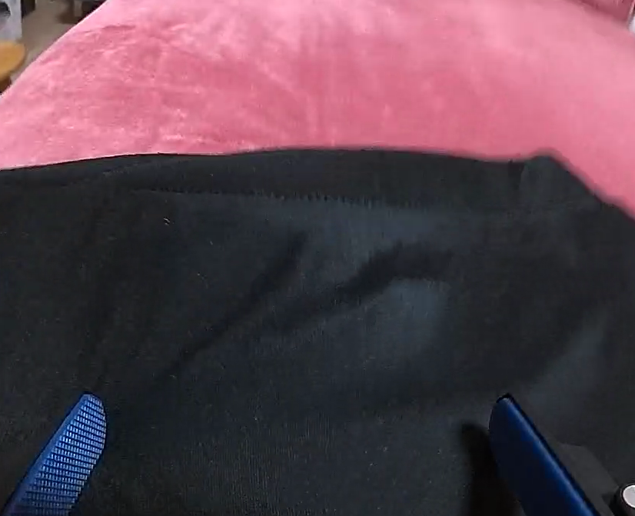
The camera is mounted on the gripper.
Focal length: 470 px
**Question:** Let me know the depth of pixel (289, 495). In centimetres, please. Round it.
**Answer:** 10 cm

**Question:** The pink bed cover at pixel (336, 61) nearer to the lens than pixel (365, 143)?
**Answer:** no

